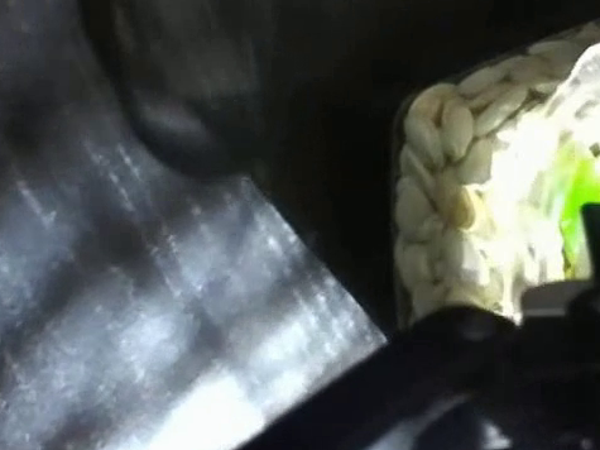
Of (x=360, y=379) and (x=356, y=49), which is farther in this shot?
(x=356, y=49)

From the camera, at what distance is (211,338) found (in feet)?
0.776

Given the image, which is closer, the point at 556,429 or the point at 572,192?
the point at 556,429

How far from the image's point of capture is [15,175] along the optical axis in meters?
0.193

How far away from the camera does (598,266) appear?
0.138m

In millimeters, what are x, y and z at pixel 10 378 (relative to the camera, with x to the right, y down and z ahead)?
(-58, 31, 209)

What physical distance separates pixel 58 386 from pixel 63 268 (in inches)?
1.08

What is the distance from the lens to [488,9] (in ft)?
0.829

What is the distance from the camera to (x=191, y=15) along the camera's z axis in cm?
20.1

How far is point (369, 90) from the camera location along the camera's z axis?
0.779 feet

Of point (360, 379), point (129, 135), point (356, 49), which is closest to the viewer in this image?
point (360, 379)

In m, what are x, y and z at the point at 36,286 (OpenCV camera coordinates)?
(-0.052, 0.012, 0.204)

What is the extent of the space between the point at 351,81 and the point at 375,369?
131mm

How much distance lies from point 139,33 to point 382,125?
0.073 meters

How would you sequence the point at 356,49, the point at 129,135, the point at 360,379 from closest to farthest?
the point at 360,379
the point at 129,135
the point at 356,49

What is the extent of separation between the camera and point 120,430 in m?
0.230

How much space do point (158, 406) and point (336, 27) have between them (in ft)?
0.327

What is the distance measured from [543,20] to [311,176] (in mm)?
91

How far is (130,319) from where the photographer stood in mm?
221

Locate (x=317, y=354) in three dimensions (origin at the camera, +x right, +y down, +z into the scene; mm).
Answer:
(6, 35, 260)

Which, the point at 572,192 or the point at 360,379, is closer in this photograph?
the point at 360,379

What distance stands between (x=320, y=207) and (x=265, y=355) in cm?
4.1

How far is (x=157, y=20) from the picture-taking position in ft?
0.647
